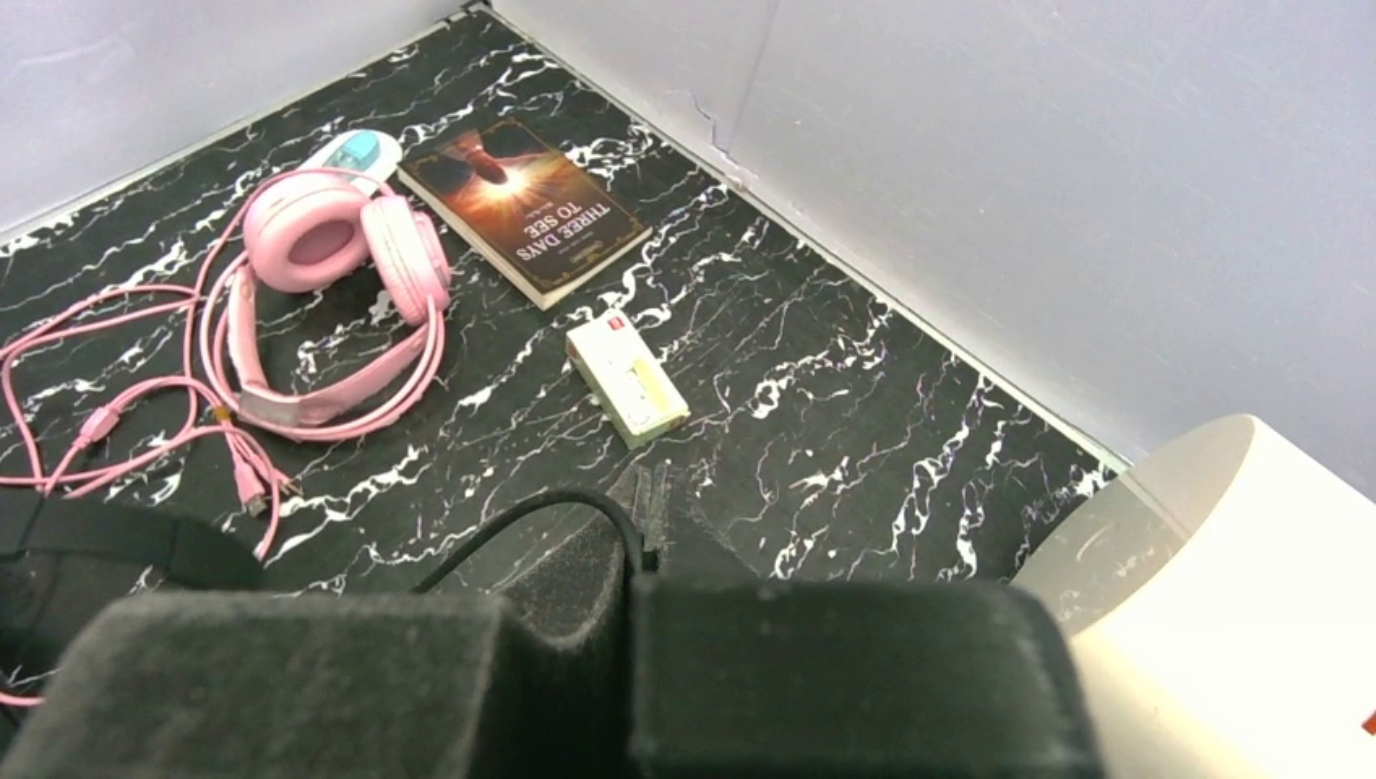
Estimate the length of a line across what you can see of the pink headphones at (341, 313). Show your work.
Physical span ≈ 18.5 cm
Endpoints: (229, 267), (440, 354)
Span in pixels = √((440 - 229)² + (354 - 267)²) = 228 px
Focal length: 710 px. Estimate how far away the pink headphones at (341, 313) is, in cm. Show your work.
Distance from the camera = focal length · physical span / span in pixels = 710 · 18.5 / 228 = 57.6 cm
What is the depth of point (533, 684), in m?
0.042
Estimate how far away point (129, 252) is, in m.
0.604
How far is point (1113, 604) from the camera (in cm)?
37.9
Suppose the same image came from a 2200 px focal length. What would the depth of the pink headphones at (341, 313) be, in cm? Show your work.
Distance from the camera = focal length · physical span / span in pixels = 2200 · 18.5 / 228 = 178.5 cm
